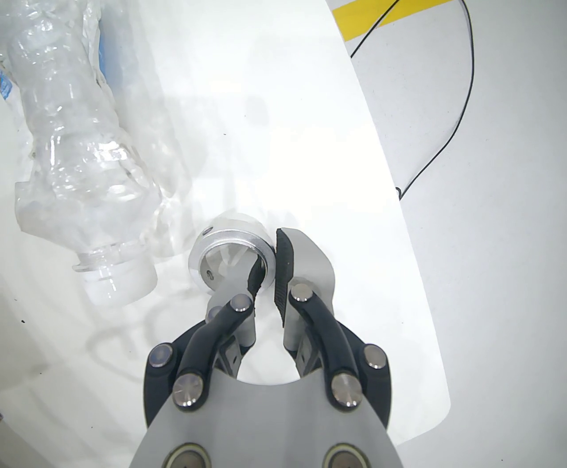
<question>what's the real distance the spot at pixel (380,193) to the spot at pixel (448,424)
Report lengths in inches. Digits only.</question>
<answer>61.8</answer>
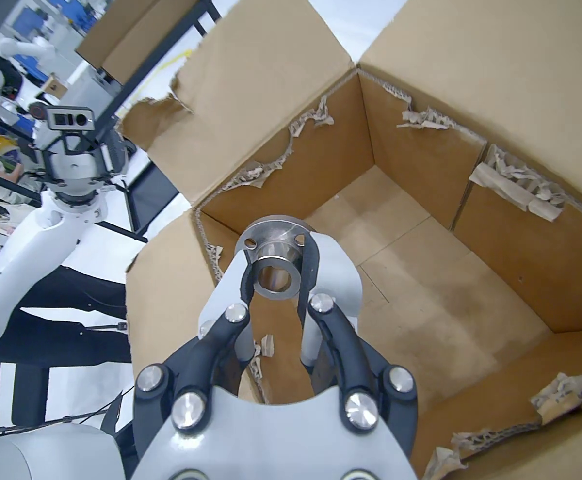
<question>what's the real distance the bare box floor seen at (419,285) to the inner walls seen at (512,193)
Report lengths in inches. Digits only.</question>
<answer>6.3</answer>
